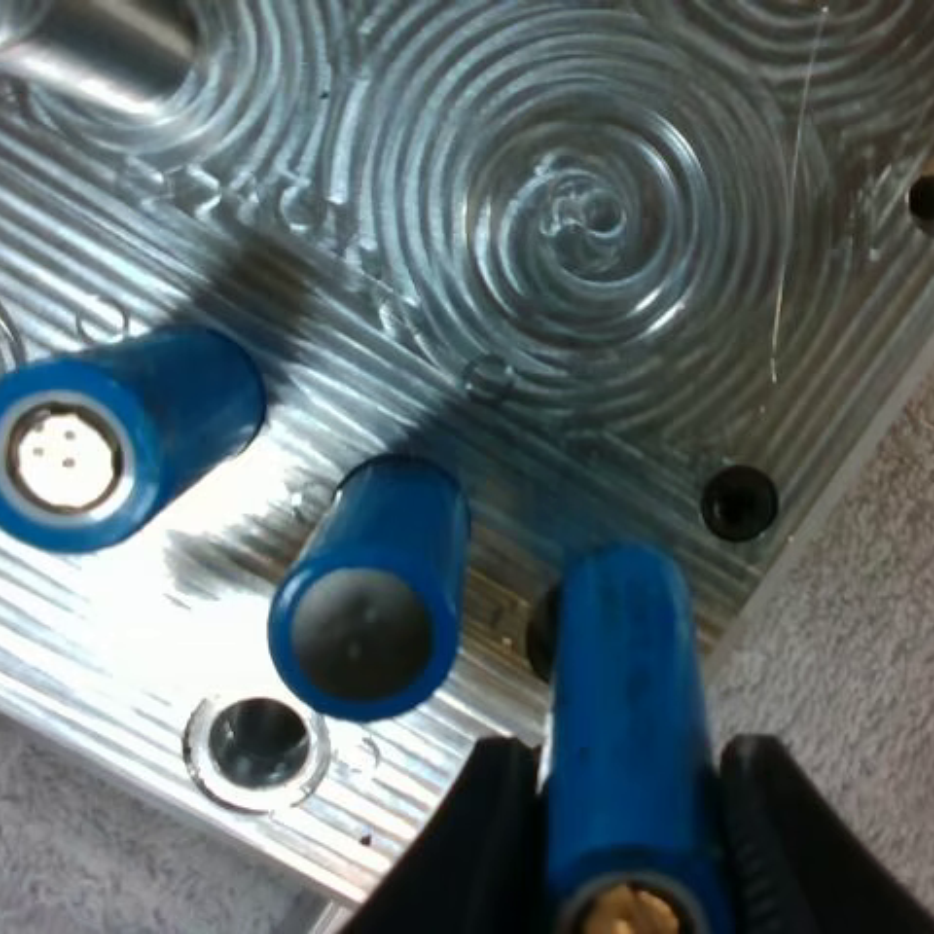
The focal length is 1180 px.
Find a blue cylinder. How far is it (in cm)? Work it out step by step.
Location: (84, 442)
Edges: (94, 348), (139, 526)
Size in pixels = sqrt((139 - 94)**2 + (526 - 348)**2) = 184 px
True size ~ 1.7 cm
Depth = focal length * true size / size in pixels = 1180 * 1.7 / 184 = 10.9 cm
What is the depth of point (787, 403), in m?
0.154
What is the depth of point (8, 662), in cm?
15.5
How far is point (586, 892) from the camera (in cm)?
9.3
